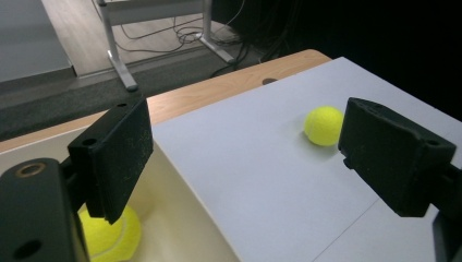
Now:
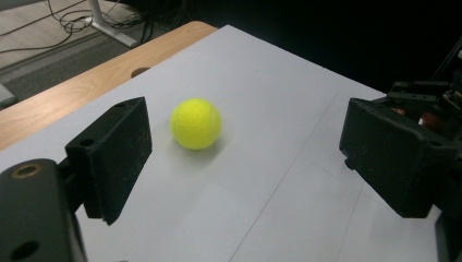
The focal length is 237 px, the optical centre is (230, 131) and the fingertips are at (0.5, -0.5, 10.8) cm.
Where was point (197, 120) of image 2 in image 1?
[332, 121]
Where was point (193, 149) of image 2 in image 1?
[319, 144]
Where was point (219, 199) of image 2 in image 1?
[337, 186]
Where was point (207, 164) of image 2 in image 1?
[328, 158]
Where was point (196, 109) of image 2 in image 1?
[332, 113]
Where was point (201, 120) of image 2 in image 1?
[335, 122]
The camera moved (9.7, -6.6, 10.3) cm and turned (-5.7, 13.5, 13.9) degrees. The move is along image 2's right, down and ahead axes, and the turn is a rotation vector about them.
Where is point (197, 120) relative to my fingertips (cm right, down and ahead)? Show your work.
Same point in image 1: (332, 121)
Lens distortion: small
Without the rotation = (332, 121) rotated by (5.7, -13.5, -13.9) degrees = (264, 82)
Shift in x = 264 - 197 = 67 px
Pixels from centre = 264 - 230 = 34 px
Depth = (focal length * move right - pixels from centre * move ahead) / shift = (237 * 9.7 - 34 * 10.3) / 67 = (2298.9 - 350.2) / 67 = 1948.7 / 67 = 29.1 cm
Right of the camera = (x - centre x) * depth / focal length = (197 - 230) * 29.1 / 237 = -4.1 cm
Down from the camera = (y - centre y) * depth / focal length = (120 - 131) * 29.1 / 237 = -1.4 cm
Offset = (right, down, depth) - fingertips = (-4.1, -1.4, 29.1) - (0.5, -0.5, 10.8) = (-4.6, -0.9, 18.3) cm
Between the fingers? no
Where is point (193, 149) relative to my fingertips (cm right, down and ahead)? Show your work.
Same point in image 1: (319, 144)
Lens distortion: small
Without the rotation = (319, 144) rotated by (5.7, -13.5, -13.9) degrees = (258, 106)
Shift in x = 258 - 193 = 65 px
Pixels from centre = 258 - 230 = 28 px
Depth = (focal length * move right - pixels from centre * move ahead) / shift = (237 * 9.7 - 28 * 10.3) / 65 = (2298.9 - 288.4) / 65 = 2010.5 / 65 = 30.9 cm
Right of the camera = (x - centre x) * depth / focal length = (193 - 230) * 30.9 / 237 = -4.8 cm
Down from the camera = (y - centre y) * depth / focal length = (149 - 131) * 30.9 / 237 = 2.3 cm
Offset = (right, down, depth) - fingertips = (-4.8, 2.3, 30.9) - (0.5, -0.5, 10.8) = (-5.3, 2.8, 20.1) cm
Between the fingers? no
